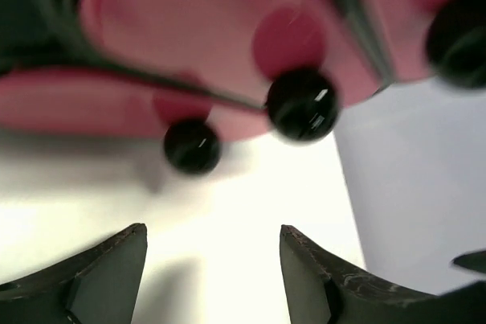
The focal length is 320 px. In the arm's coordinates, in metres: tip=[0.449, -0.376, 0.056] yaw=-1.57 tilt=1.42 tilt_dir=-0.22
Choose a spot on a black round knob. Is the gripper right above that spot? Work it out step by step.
Black round knob: at (303, 108)
Going straight down, the gripper lands at: (152, 243)
Error right in the picture ≈ -0.020 m (measured parallel to the ground, though from here the point appears right of the landing spot)
Error up in the picture ≈ 0.033 m
Picture right, in the arm's axes = (cos(yaw), sin(yaw)) = (cos(-1.57), sin(-1.57)) = (0.001, -1.000)
Picture up, in the arm's axes = (-sin(yaw), cos(yaw)) = (1.000, 0.001)
Move = error right × picture right + error up × picture up = -0.020 × (0.001, -1.000) + 0.033 × (1.000, 0.001) = (0.033, 0.020) m
Goal = tip + move = (0.449, -0.376) + (0.033, 0.020) = (0.482, -0.356) m
Distance to move = √(0.033² + 0.020²) = 0.039 m
Lined up (within 0.02 m)? 0.039 ≥ 0.02, so no
